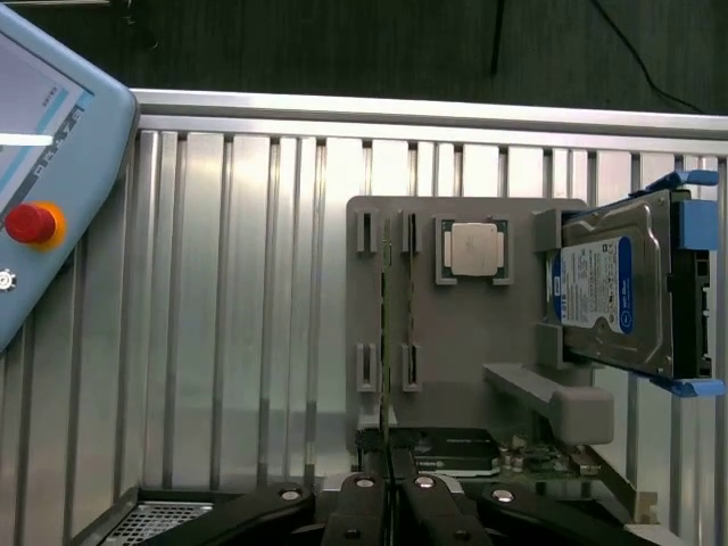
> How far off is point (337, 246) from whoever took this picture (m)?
0.382 m
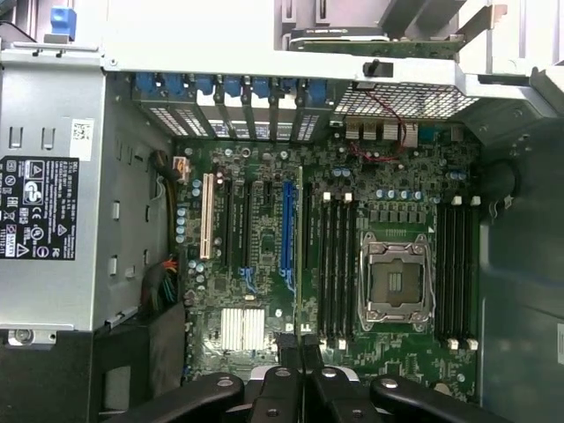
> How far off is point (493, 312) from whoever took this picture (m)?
0.345 m
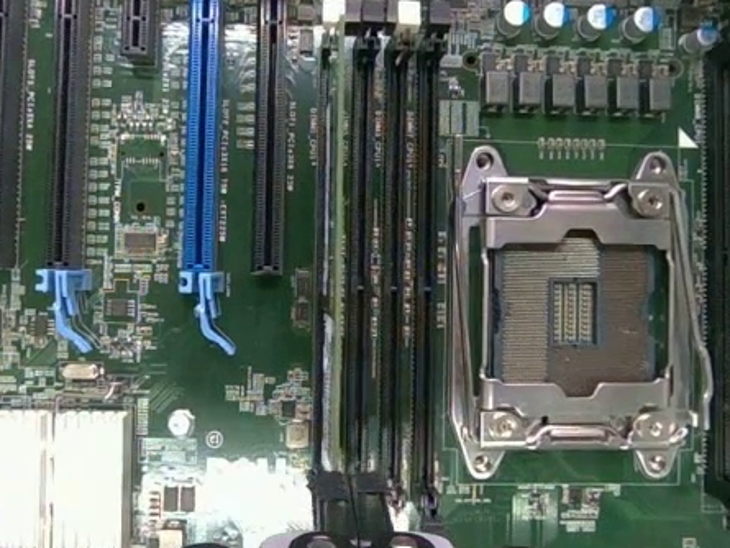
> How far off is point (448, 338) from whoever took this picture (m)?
0.205 m
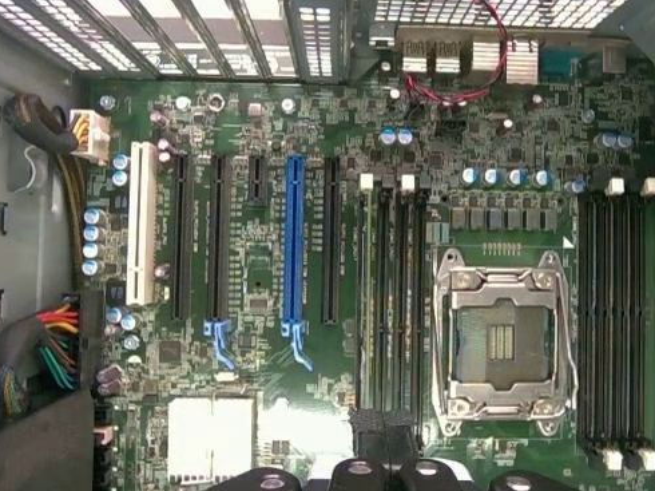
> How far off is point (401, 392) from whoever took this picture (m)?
0.292 m
